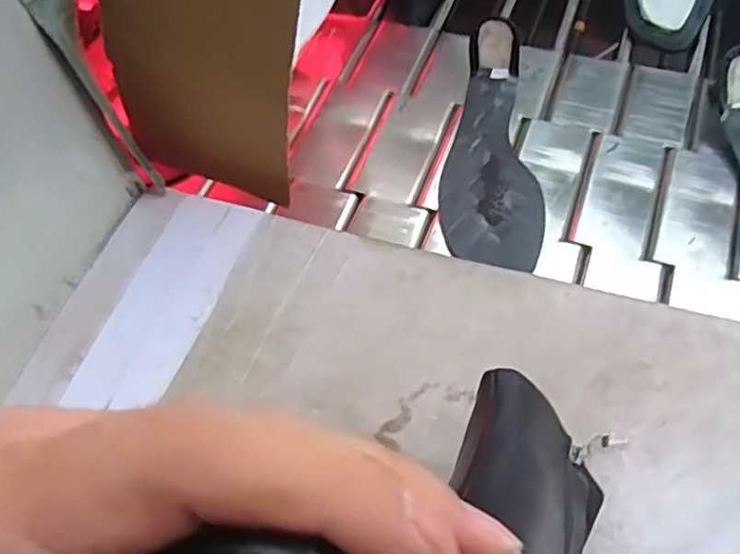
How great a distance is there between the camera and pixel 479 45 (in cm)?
60.6

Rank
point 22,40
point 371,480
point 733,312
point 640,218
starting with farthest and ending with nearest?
point 640,218
point 733,312
point 22,40
point 371,480

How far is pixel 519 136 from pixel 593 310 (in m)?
0.223

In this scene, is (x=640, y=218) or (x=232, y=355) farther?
(x=640, y=218)

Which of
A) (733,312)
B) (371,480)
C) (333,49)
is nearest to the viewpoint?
(371,480)

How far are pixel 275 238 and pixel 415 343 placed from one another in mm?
131

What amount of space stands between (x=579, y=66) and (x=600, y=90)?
0.117 feet

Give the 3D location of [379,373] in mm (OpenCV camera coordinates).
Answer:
(6, 61, 414)

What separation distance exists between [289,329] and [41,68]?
0.677 feet

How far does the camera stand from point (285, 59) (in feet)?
1.377

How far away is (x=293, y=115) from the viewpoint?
2.047ft

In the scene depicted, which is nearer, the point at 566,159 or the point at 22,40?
the point at 22,40

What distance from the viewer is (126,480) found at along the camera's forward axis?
99 millimetres

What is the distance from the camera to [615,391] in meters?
0.391

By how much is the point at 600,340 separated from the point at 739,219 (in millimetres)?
204

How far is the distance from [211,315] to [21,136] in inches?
5.86

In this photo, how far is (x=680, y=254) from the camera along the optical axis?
0.505 meters

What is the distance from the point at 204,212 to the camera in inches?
19.68

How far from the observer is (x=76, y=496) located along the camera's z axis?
99 millimetres

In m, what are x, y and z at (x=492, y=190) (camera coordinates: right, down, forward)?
(0.102, -0.071, 0.546)

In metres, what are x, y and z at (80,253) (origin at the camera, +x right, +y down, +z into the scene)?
(-0.194, -0.015, 0.463)

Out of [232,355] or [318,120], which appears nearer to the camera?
[232,355]

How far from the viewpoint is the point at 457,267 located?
17.76 inches
